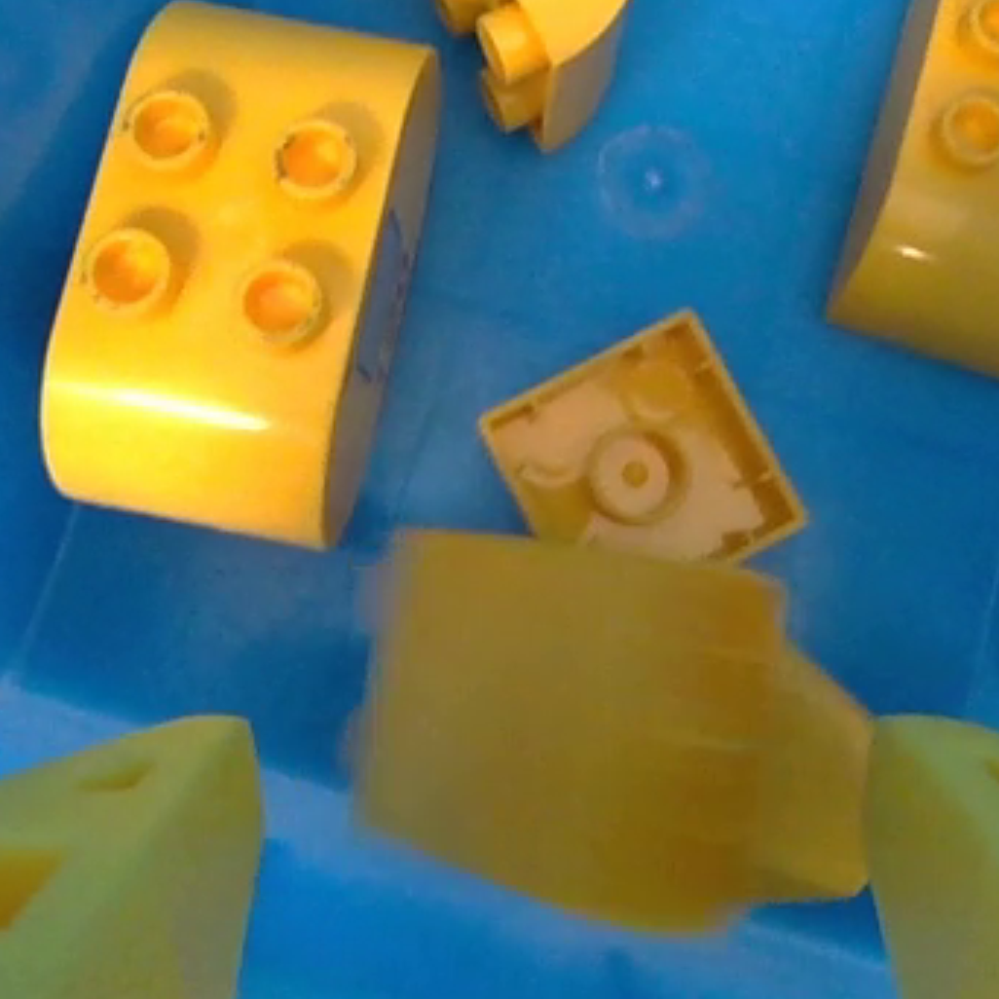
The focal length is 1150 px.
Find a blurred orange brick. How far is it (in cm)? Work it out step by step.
Pixel: (597, 731)
Edges: (599, 920), (642, 557)
Span in pixels = √((642 - 599)² + (920 - 557)²) = 366 px
Actual span ≈ 3.1 cm
Distance = focal length × actual span / span in pixels = 1150 × 3.1 / 366 = 9.7 cm
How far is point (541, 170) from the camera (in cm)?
16.8
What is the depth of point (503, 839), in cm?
9.8
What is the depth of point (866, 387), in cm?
16.4
